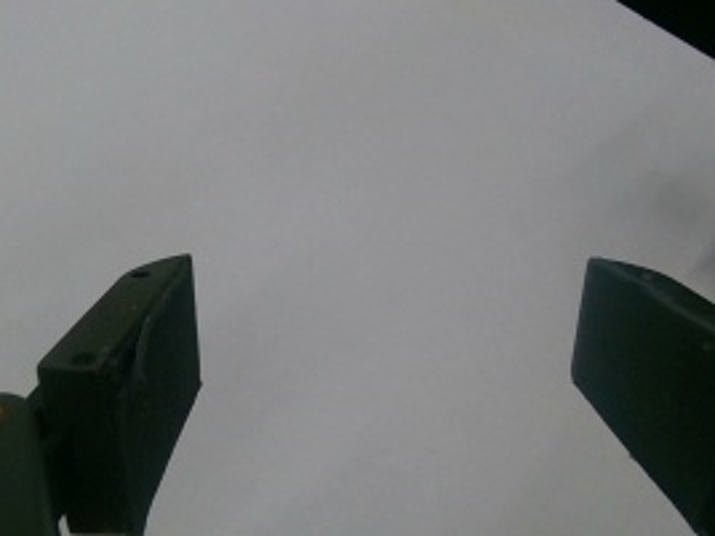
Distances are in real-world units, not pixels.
Straight-line distance, the spot at column 524, row 526 to the spot at column 694, row 332: 16.4 cm.
From the camera's viewpoint, the farther of the spot at column 60, row 414 and the spot at column 438, row 217 is the spot at column 438, row 217.
The spot at column 494, row 126 sits 35.8 cm from the camera.
The distance from the camera to the spot at column 73, row 89 comes out to 28.7 cm.
Along the camera's viewing axis, the spot at column 649, row 225 is 34.1 cm out.
